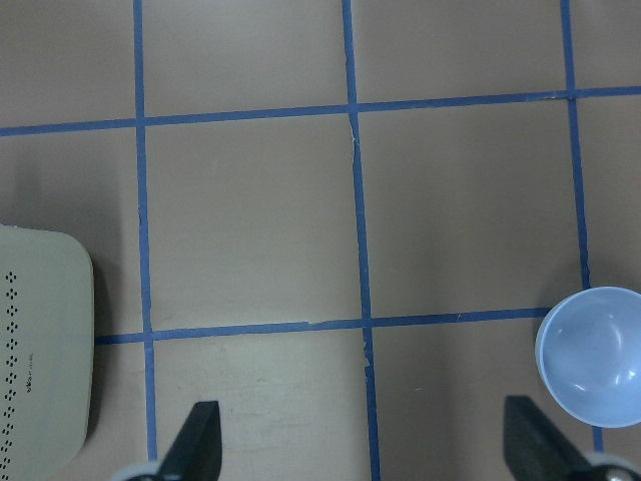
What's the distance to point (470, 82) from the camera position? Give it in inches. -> 20.5 inches
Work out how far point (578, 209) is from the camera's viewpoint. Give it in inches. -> 20.1 inches
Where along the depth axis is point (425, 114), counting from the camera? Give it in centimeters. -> 51.9 centimeters
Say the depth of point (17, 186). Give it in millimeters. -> 522 millimeters
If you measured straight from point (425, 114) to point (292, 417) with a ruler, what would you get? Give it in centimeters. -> 36.3 centimeters
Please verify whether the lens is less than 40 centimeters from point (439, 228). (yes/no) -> No
